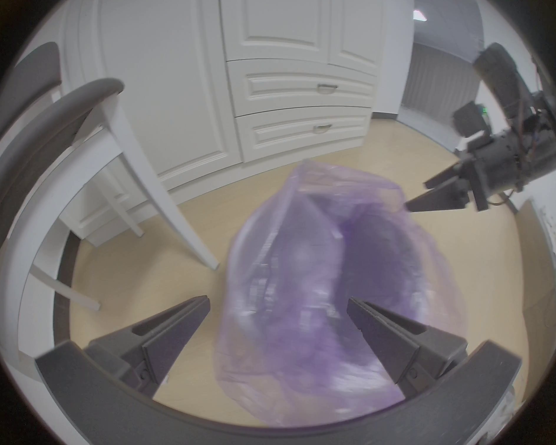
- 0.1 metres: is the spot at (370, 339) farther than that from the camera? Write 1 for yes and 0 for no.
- 0
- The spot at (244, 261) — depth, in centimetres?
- 16.2 centimetres
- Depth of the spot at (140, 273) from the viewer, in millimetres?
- 378 millimetres
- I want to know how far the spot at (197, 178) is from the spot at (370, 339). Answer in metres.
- 0.638 metres
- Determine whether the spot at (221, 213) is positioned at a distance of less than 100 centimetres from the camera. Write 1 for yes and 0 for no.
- 1
